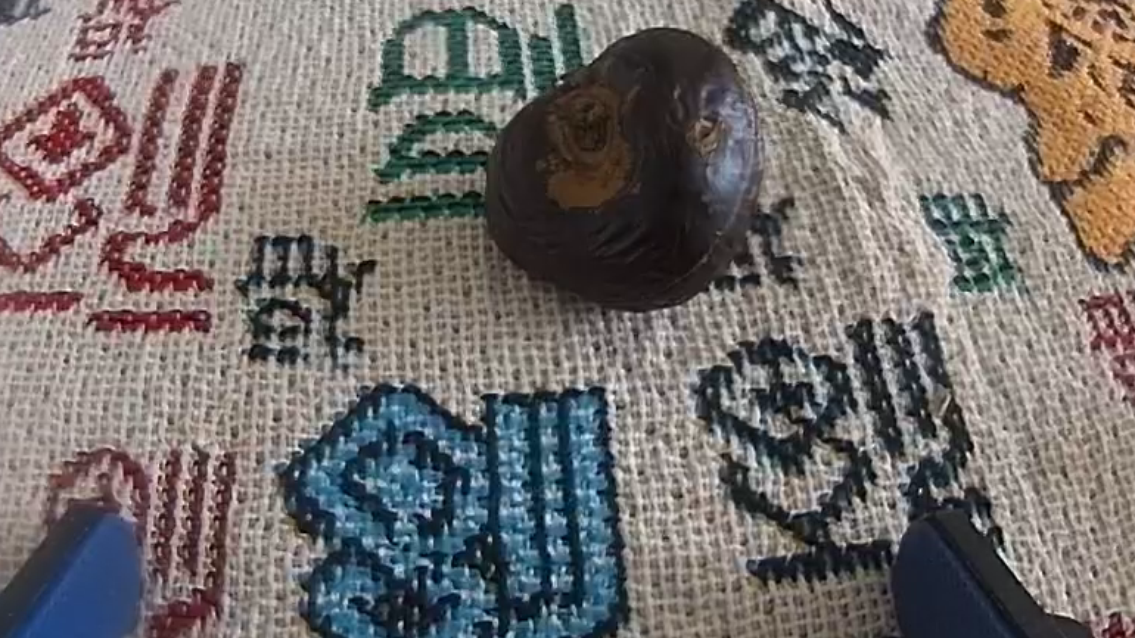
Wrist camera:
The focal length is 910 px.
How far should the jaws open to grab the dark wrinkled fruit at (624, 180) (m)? approximately 0.040 metres
